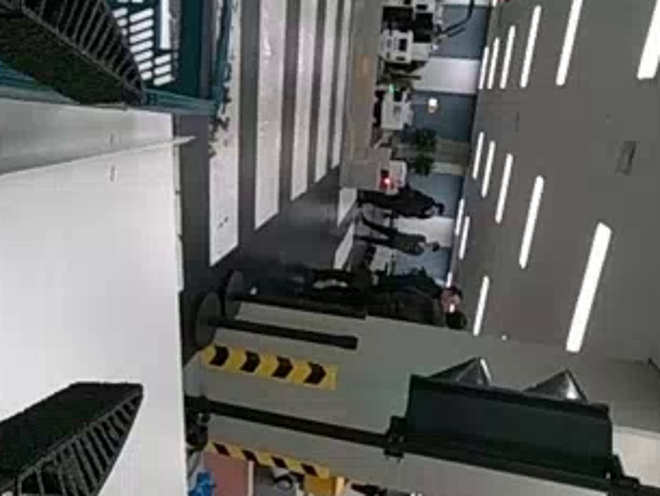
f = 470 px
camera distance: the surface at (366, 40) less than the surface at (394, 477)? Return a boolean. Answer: false
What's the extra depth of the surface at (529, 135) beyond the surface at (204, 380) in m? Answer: approximately 4.38 metres
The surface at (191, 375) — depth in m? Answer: approximately 2.63 metres
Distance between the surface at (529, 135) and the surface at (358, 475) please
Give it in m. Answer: approximately 6.11 metres
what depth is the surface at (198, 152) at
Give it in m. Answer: approximately 2.35 metres
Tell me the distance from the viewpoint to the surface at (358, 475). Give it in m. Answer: approximately 2.72 metres
